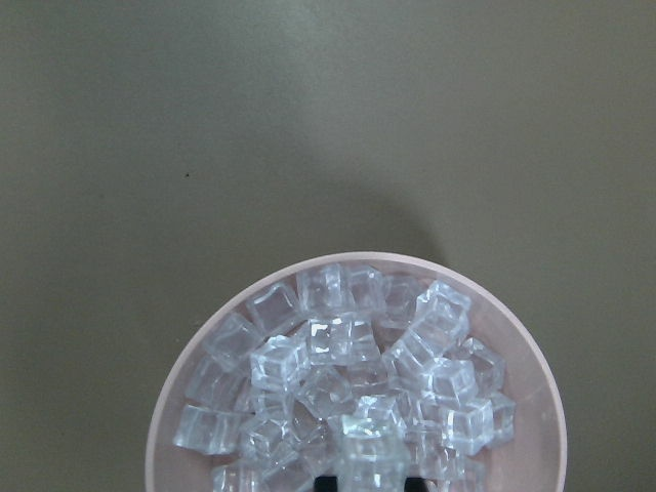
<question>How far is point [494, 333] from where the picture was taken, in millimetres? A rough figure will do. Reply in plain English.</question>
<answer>Roughly 243 mm.</answer>
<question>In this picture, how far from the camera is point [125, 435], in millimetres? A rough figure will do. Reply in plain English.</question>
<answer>It's roughly 304 mm from the lens.</answer>
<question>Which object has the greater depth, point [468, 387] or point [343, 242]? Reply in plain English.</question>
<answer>That's point [343, 242].</answer>
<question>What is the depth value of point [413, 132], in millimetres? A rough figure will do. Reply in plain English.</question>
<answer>About 311 mm.</answer>
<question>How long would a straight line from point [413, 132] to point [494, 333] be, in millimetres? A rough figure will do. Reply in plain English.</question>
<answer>141 mm or so.</answer>
